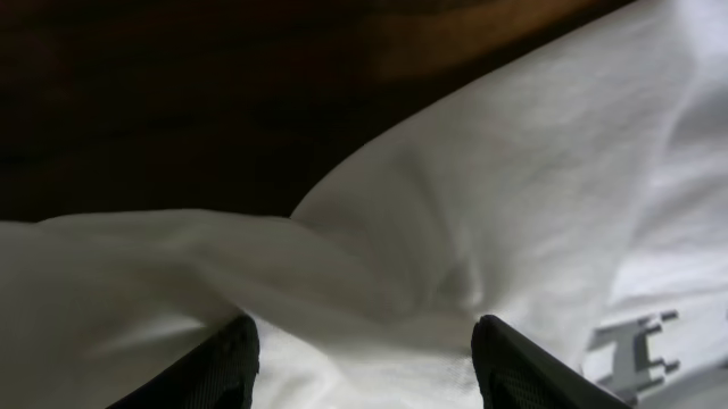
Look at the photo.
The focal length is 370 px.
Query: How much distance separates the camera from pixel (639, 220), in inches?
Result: 4.9 inches
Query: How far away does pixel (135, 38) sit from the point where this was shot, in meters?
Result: 0.083 meters
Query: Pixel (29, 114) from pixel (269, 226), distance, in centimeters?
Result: 6.0 centimeters
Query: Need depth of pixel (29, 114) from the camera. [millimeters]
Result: 85 millimeters
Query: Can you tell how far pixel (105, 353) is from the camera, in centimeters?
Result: 9.6 centimeters
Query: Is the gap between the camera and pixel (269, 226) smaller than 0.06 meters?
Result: no
